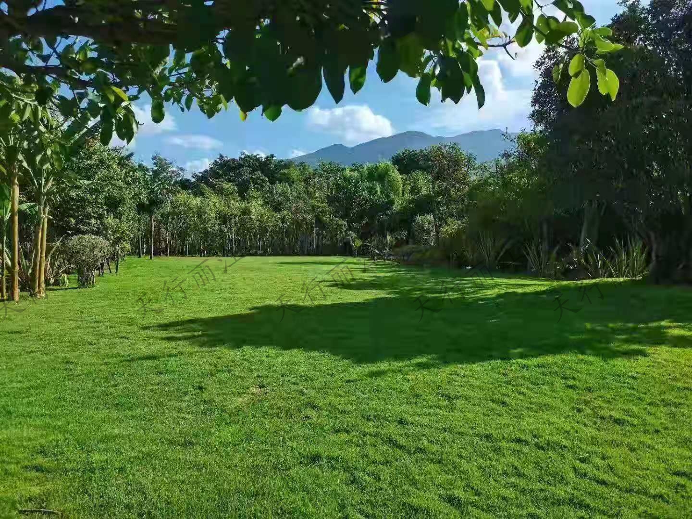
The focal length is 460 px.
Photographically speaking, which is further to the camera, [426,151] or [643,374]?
[426,151]

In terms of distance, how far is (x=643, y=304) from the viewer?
21.4 ft

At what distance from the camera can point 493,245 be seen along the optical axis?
1416 cm

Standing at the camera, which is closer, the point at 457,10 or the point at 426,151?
the point at 457,10

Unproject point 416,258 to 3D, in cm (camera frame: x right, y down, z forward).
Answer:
(266, -5, 1728)

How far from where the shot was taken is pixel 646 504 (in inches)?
81.9

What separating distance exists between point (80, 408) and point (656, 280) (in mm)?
9065

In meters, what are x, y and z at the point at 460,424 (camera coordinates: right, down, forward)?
(0.73, 1.06, 2.93)

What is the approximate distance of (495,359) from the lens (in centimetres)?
433

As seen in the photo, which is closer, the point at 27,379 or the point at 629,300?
the point at 27,379

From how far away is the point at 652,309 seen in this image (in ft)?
20.6

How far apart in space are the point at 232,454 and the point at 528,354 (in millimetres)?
3061

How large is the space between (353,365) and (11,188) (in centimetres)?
594

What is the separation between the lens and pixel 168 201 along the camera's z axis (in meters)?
26.1

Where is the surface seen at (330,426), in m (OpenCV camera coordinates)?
(-0.10, 1.07, 2.91)

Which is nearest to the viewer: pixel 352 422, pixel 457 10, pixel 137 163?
pixel 457 10

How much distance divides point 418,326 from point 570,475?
138 inches

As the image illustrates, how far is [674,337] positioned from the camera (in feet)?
16.1

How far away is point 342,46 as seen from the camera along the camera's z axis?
39.7 inches

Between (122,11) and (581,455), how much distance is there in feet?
9.63

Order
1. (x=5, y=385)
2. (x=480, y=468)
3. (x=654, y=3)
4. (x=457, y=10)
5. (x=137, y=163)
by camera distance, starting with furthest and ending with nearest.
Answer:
1. (x=137, y=163)
2. (x=654, y=3)
3. (x=5, y=385)
4. (x=480, y=468)
5. (x=457, y=10)

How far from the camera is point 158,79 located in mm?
2645

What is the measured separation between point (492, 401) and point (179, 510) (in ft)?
7.19
